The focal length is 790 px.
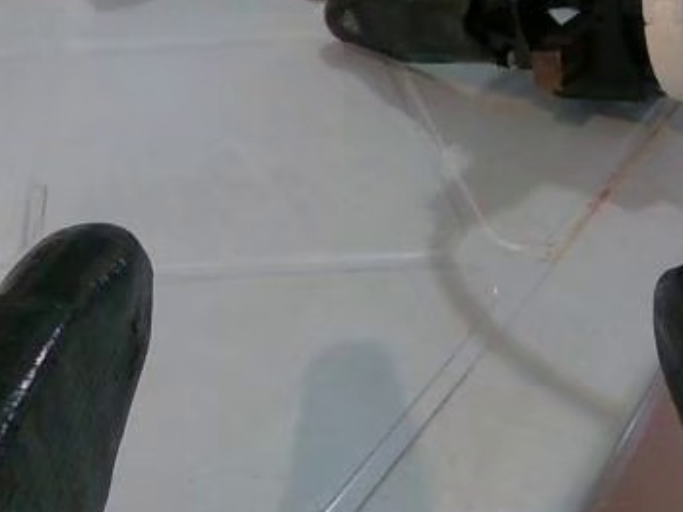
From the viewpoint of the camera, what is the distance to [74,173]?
0.700 ft

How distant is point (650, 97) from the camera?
8.17 inches

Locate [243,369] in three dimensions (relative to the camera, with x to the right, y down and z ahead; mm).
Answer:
(-20, 23, 164)

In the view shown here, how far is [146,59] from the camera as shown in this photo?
10.03 inches

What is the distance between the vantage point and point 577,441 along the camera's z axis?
151 mm

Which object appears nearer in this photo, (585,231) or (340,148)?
(585,231)

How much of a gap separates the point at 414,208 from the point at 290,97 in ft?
0.20

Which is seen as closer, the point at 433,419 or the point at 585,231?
the point at 433,419

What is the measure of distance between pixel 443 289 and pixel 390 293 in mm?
12

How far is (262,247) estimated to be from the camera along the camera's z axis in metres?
0.19

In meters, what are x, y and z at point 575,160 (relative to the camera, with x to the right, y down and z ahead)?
(0.063, -0.026, 0.209)

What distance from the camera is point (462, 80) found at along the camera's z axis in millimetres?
238

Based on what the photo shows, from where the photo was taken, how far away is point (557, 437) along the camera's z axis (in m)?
0.15

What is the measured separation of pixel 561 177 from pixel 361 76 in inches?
2.84

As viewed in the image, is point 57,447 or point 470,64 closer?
point 57,447

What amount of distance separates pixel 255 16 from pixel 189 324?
14.0cm

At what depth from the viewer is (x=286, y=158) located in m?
0.21

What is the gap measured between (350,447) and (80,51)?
176mm

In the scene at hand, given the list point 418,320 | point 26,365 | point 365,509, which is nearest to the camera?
point 26,365

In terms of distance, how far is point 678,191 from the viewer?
199 mm

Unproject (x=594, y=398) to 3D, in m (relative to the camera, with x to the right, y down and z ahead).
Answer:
(0.051, 0.028, 0.157)

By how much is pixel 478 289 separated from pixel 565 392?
0.104 ft

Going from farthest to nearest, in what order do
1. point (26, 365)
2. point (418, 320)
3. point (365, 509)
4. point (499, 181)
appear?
point (499, 181) → point (418, 320) → point (365, 509) → point (26, 365)
